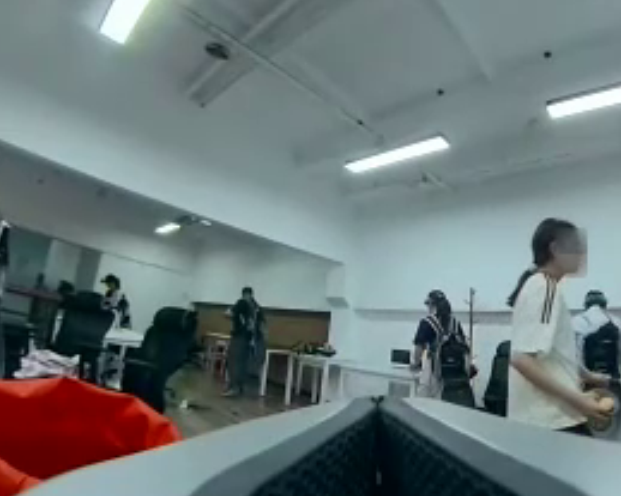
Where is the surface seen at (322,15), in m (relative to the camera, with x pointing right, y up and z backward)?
(0.051, 1.836, -2.539)

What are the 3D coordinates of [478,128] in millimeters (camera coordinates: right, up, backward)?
(1739, 1256, -3388)

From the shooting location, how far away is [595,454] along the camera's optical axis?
5.9 cm

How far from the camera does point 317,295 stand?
543.4cm

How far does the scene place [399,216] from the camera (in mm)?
4856

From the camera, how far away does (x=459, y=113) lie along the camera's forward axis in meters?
3.220

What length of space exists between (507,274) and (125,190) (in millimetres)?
4143

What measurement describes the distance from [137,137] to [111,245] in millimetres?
1871

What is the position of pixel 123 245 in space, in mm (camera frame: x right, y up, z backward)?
(-2588, 8, -4846)

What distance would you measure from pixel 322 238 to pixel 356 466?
194.01 inches

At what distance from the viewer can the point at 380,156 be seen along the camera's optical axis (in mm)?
3475

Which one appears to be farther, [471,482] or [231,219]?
[231,219]

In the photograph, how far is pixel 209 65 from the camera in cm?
338.2

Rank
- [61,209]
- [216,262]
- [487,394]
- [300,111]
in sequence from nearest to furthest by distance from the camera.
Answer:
[487,394]
[300,111]
[61,209]
[216,262]

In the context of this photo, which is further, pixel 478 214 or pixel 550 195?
pixel 478 214

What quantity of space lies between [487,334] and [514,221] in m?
1.315

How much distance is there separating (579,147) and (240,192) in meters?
3.814

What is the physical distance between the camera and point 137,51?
130.30 inches

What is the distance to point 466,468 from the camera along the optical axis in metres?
0.067

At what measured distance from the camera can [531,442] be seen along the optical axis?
7.0 centimetres

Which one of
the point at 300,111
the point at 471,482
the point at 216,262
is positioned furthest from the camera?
the point at 216,262

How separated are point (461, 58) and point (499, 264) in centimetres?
225.7

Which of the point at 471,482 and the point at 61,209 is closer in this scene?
the point at 471,482
